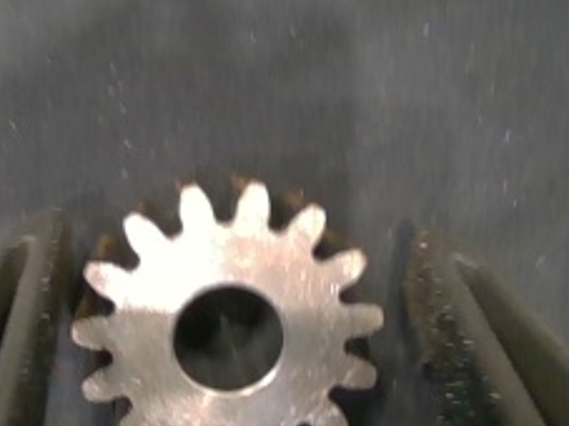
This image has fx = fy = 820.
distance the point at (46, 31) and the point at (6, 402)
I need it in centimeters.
7
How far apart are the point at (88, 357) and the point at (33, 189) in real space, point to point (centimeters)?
3
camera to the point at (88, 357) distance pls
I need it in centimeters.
13
